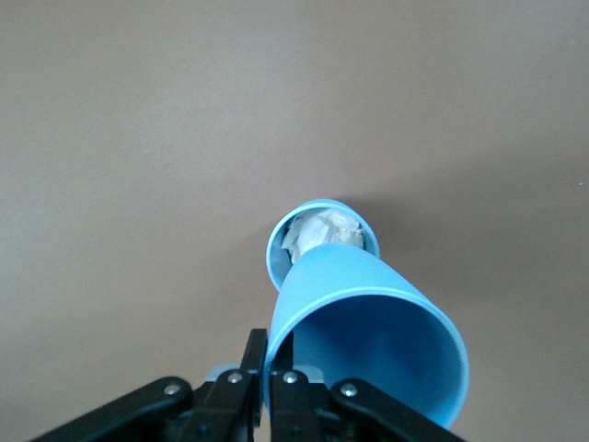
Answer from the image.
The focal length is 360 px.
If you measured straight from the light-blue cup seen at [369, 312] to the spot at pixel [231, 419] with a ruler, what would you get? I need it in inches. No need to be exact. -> 6 in.
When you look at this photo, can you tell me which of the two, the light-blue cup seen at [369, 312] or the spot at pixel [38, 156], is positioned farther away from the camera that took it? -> The spot at pixel [38, 156].
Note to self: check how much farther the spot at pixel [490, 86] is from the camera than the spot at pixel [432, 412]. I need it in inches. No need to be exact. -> 7 in.
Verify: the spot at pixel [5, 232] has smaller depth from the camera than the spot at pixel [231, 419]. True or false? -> False.
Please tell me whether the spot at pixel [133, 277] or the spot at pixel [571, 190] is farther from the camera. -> The spot at pixel [133, 277].
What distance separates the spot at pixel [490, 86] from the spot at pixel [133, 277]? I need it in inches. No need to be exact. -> 16 in.
